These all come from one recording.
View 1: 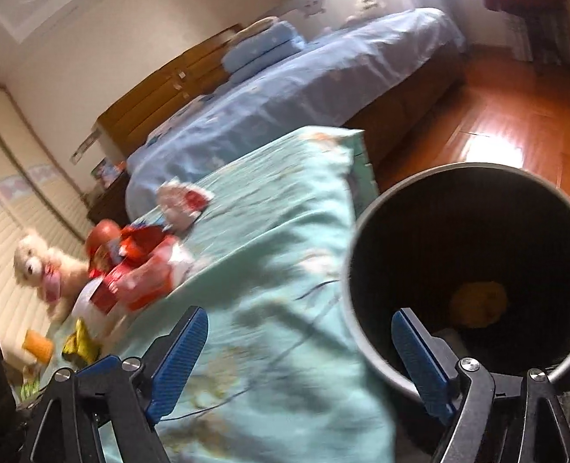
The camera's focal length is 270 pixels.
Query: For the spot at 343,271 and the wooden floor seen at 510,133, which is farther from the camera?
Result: the wooden floor seen at 510,133
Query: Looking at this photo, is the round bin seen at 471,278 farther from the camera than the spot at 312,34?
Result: nope
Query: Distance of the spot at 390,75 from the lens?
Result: 81.5 centimetres
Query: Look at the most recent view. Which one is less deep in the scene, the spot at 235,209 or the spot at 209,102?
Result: the spot at 235,209
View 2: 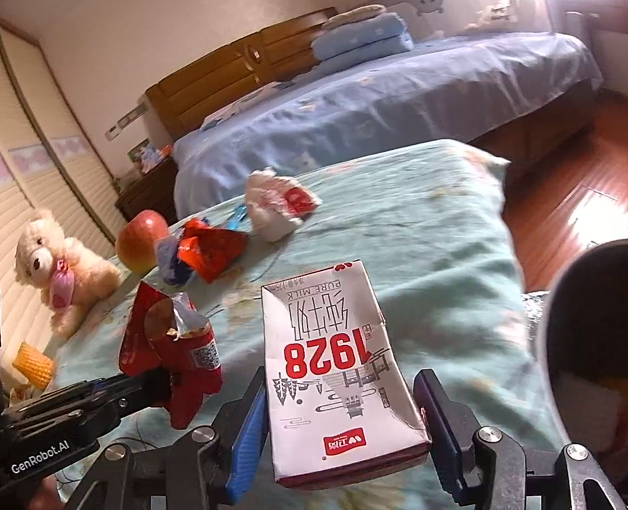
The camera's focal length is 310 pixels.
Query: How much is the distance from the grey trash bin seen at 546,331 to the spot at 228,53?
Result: 271.7 centimetres
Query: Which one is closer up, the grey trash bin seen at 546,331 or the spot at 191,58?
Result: the grey trash bin seen at 546,331
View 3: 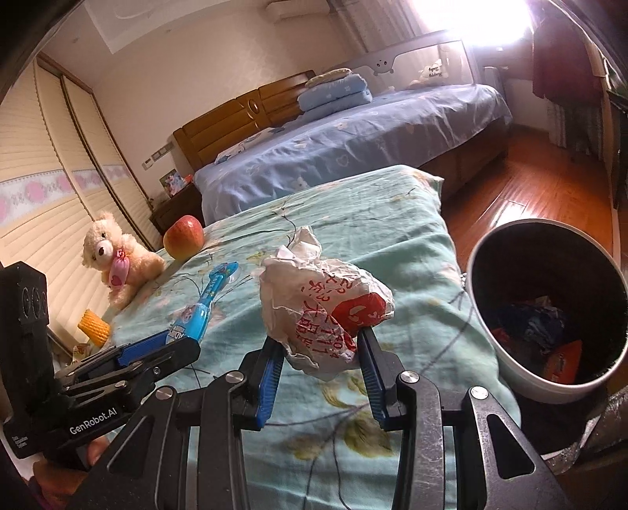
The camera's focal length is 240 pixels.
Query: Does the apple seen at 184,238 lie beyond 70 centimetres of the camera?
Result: nope
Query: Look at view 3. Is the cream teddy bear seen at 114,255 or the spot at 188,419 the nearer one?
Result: the spot at 188,419
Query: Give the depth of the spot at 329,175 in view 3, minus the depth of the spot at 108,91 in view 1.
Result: -128.8 centimetres
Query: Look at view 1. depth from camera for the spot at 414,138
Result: 103.9 centimetres
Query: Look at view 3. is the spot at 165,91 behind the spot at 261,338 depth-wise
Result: yep
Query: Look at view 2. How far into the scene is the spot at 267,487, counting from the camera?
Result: 12.4 centimetres
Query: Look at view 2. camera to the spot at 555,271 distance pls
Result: 63.7 centimetres
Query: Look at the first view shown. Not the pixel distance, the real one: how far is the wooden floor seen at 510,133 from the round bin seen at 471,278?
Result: 99.8 centimetres
